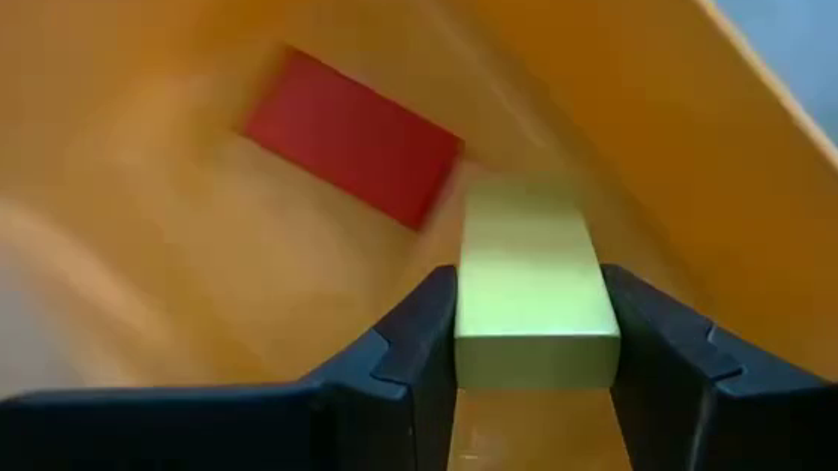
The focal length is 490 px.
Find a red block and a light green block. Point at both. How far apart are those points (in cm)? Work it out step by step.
Red block: pixel (353, 156), depth ≈ 14.3 cm
Light green block: pixel (535, 284), depth ≈ 9.2 cm
Difference in the image plane ≈ 5.6 cm
Depth difference = 14.3 - 9.2 = 5.1 cm
Total distance = sqrt(difference in the image plane^2 + depth difference^2) = sqrt(5.6^2 + 5.1^2) = 7.6 cm
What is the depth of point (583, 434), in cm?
14.7
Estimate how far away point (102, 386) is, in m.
0.142
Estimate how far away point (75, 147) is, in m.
0.134
